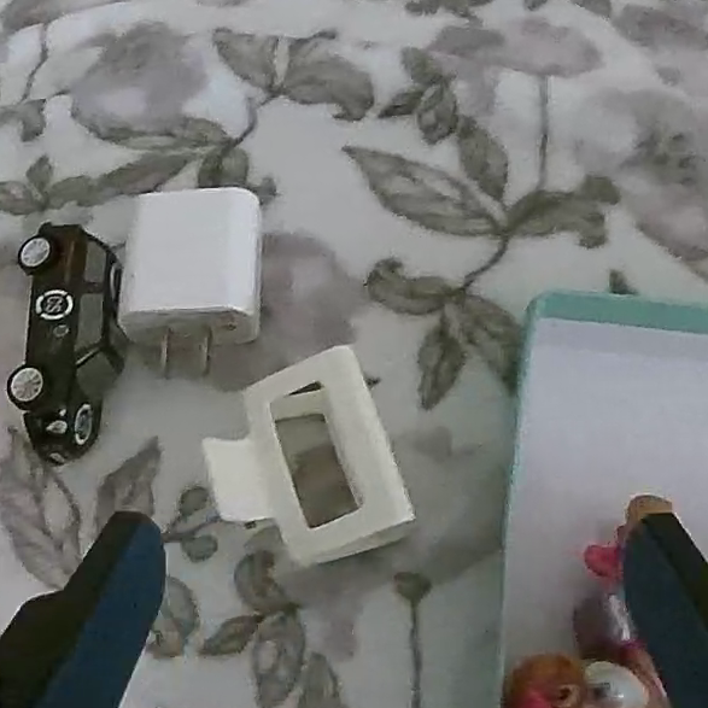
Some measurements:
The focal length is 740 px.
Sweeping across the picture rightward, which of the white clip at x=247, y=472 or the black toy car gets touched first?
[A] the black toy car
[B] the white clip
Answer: [A]
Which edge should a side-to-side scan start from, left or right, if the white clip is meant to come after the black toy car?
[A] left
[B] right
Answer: [A]
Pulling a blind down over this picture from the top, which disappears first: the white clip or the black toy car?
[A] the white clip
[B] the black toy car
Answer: [B]
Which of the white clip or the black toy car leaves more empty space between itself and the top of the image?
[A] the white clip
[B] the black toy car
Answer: [A]
